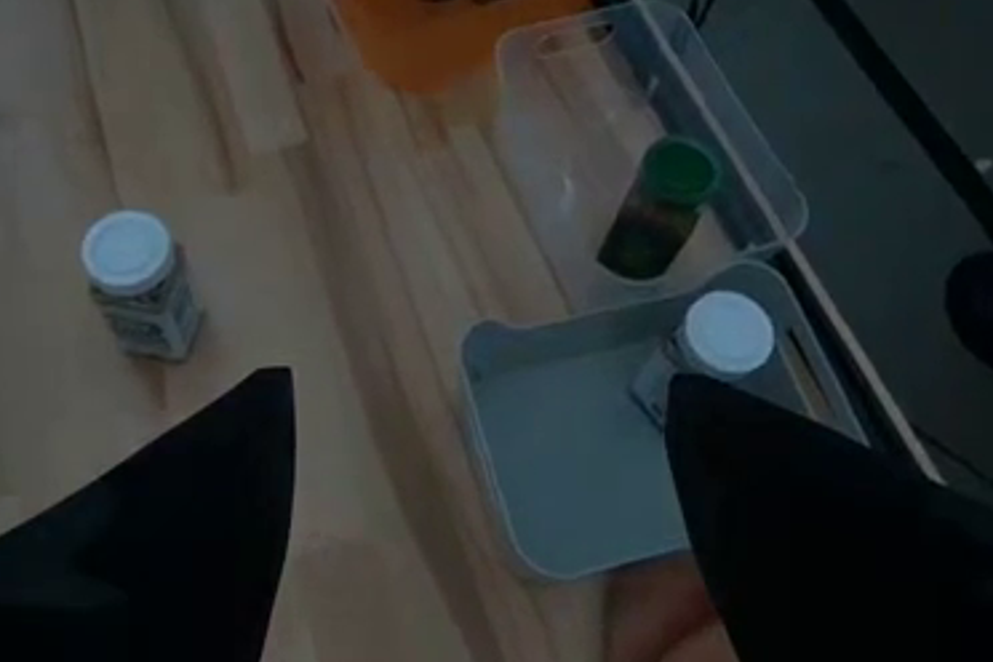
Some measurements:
Question: Okay, the orange bin @ 420,38 versus the green-lidded jar @ 676,182: which one's closer to the camera?
Answer: The green-lidded jar

Question: open gripper how much for the green-lidded jar @ 676,182, in centimeters?
Answer: 4.1 cm

